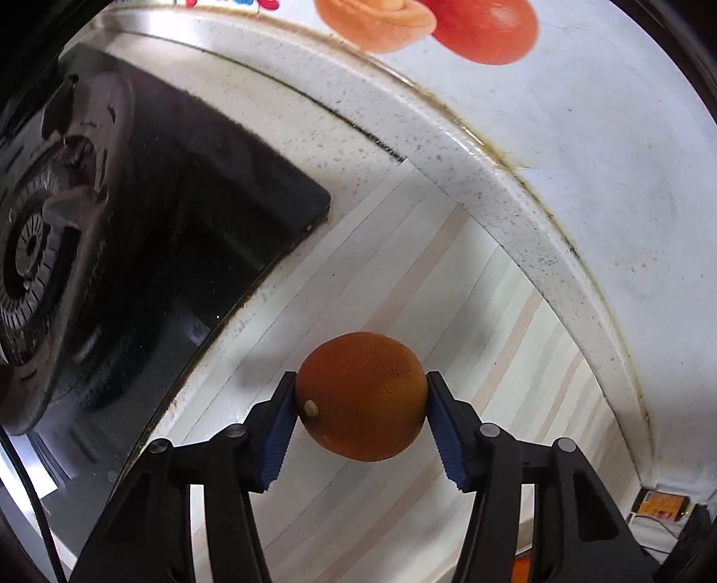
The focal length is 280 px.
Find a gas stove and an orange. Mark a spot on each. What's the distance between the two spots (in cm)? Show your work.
Gas stove: at (145, 213), depth: about 12.2 cm
Orange: at (362, 387), depth: about 9.6 cm
Difference across the image: about 15.6 cm
Depth difference = 12.2 - 9.6 = 2.6 cm
Total distance = sqrt(difference across the image^2 + depth difference^2) = sqrt(15.6^2 + 2.6^2) = 15.8 cm
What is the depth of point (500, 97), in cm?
9.9
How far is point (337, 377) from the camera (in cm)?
9.8
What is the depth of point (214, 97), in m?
0.142
